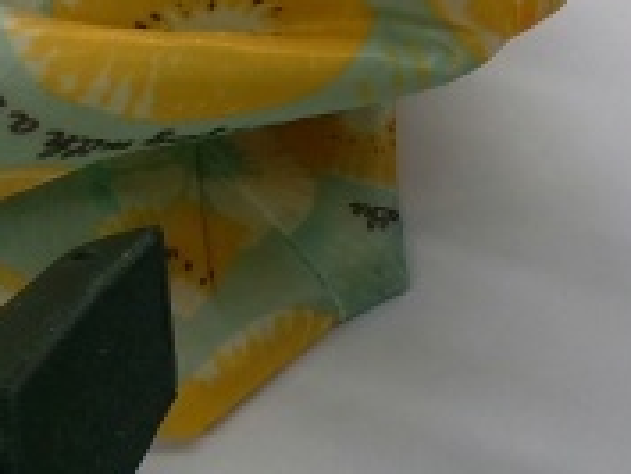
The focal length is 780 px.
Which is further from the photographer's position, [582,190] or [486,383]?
[582,190]

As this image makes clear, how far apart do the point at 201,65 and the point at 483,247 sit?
0.254ft

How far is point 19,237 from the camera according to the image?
0.444 feet

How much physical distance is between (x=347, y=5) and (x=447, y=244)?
6.3 centimetres

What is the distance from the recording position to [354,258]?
15.9 cm

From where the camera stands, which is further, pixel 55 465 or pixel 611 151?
pixel 611 151

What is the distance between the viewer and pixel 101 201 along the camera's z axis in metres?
0.144

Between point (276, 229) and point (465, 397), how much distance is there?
0.165ft

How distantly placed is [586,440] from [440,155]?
0.072 meters

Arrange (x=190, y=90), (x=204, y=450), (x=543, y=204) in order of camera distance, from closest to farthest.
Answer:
(x=190, y=90) → (x=204, y=450) → (x=543, y=204)

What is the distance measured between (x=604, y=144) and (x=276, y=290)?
0.292ft

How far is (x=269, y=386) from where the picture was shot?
149mm

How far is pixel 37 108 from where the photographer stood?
0.120 meters

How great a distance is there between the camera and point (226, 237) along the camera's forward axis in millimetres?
159

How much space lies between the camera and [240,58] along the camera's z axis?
11.7 cm

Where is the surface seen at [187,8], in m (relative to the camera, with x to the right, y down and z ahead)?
(-0.020, -0.036, 0.123)

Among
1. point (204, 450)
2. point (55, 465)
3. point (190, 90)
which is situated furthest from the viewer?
point (204, 450)

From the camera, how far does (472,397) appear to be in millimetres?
148

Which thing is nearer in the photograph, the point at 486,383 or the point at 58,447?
the point at 58,447

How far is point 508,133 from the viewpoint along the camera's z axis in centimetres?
18.3

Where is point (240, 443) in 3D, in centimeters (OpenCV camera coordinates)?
(-1.3, 3.7, 14.3)

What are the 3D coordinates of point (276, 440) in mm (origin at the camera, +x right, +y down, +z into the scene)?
(-7, 37, 143)

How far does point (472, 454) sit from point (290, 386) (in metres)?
0.036
